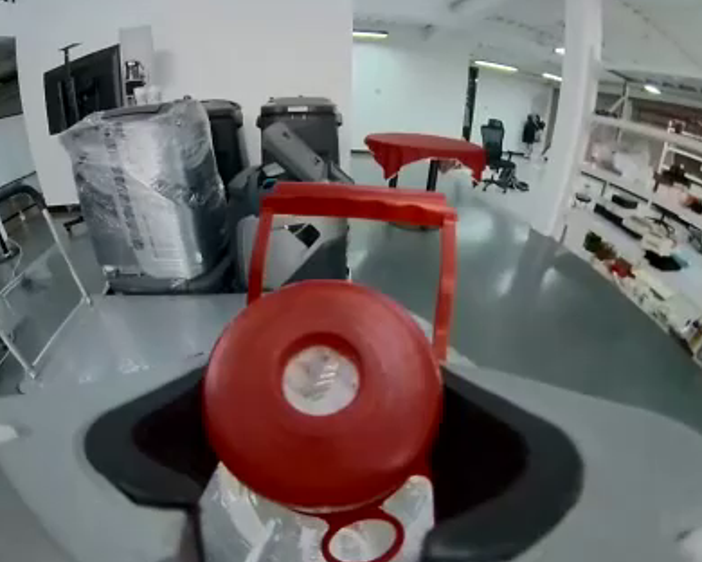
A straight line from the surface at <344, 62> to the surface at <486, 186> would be 3.51 metres long.
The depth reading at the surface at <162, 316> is 1.10 metres.
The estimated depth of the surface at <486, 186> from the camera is 4.44 metres.
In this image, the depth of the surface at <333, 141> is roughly 1.72 metres.
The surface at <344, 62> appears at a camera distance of 1.99 metres.
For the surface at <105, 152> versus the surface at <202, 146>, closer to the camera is the surface at <105, 152>.
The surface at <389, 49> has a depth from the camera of 3.94 metres.
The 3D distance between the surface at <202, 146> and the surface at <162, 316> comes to 0.85 metres.
